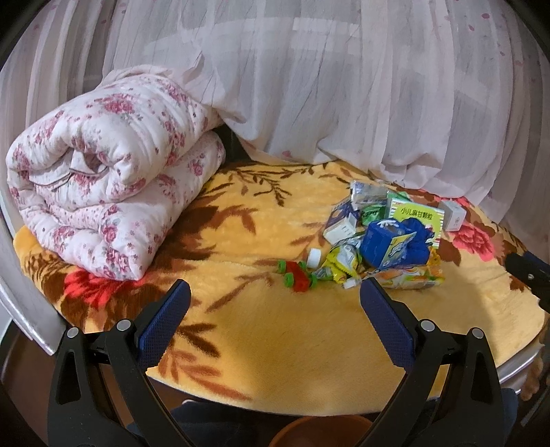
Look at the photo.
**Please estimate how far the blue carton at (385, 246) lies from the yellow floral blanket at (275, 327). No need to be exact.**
7 in

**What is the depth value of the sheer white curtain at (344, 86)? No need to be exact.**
19 in

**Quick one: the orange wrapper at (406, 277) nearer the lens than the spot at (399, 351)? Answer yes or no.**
No

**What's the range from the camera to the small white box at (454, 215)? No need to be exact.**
15 in

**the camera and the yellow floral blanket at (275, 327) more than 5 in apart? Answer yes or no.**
Yes

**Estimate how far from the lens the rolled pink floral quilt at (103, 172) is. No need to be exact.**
9 in

